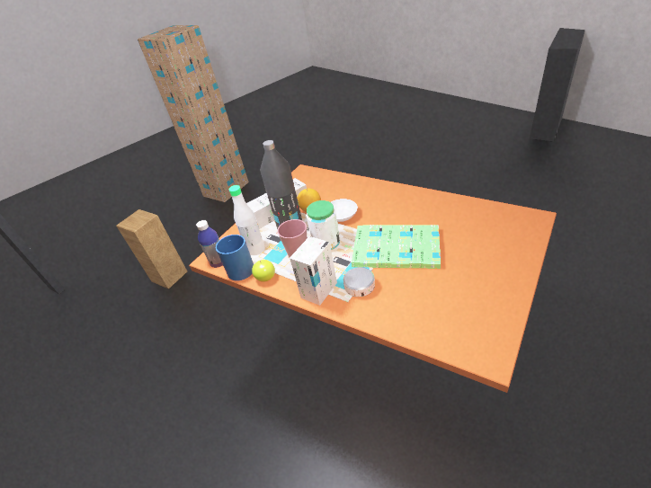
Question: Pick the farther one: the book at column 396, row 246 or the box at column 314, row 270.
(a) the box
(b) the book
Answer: (b)

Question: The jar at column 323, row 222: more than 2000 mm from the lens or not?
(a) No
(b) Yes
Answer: (a)

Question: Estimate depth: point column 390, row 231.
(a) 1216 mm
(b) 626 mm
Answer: (a)

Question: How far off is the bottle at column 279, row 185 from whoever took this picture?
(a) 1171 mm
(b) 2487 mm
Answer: (a)

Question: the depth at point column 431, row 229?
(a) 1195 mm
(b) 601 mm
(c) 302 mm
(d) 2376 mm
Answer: (a)

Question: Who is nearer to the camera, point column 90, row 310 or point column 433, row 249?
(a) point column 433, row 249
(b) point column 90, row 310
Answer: (a)

